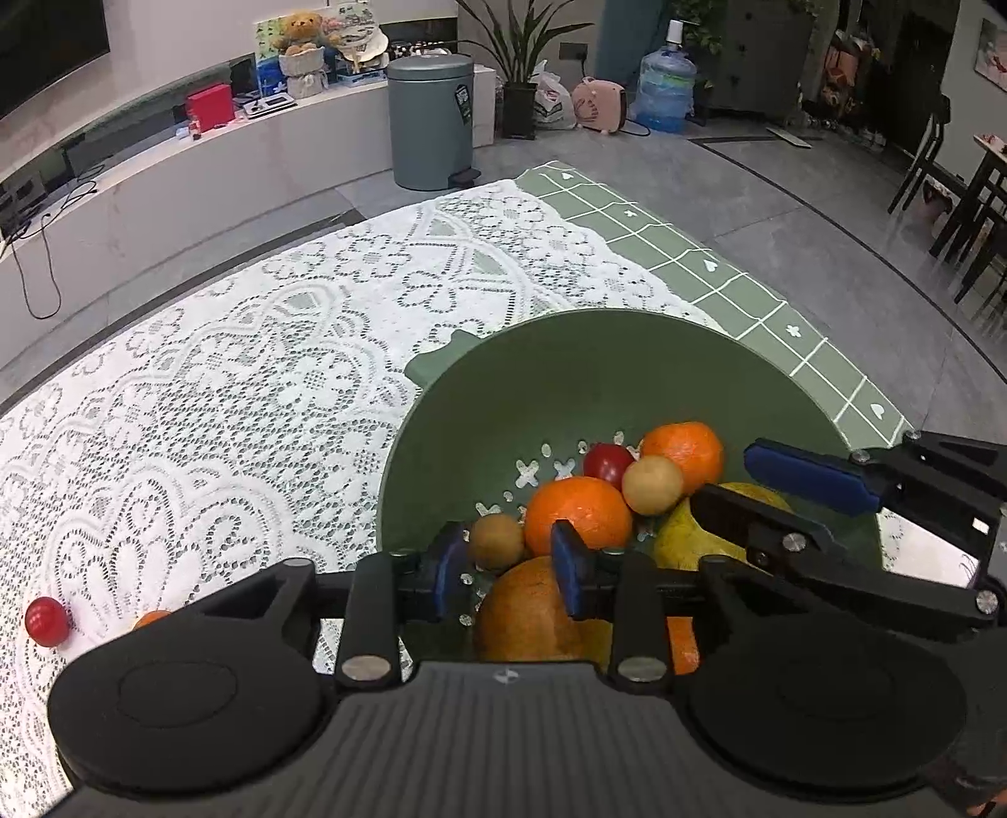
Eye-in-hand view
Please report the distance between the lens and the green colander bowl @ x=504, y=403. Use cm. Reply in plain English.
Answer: The distance between the lens and the green colander bowl @ x=504, y=403 is 21.5cm.
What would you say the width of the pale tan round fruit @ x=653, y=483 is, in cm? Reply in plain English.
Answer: The pale tan round fruit @ x=653, y=483 is roughly 2.7cm across.
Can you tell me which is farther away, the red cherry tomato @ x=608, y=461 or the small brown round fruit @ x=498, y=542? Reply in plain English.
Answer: When the red cherry tomato @ x=608, y=461 and the small brown round fruit @ x=498, y=542 are compared by camera distance, the farther is the red cherry tomato.
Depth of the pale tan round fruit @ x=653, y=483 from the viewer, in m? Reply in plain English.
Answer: From the viewpoint of this photo, the pale tan round fruit @ x=653, y=483 is 0.190m away.
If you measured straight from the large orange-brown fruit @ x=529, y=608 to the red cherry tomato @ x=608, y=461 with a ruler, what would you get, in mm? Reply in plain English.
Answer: Measured point to point, the large orange-brown fruit @ x=529, y=608 and the red cherry tomato @ x=608, y=461 are 95mm apart.
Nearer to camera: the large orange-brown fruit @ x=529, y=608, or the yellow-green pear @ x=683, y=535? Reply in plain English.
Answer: Of the two, the large orange-brown fruit @ x=529, y=608 and the yellow-green pear @ x=683, y=535, the one nearest the camera is the large orange-brown fruit.
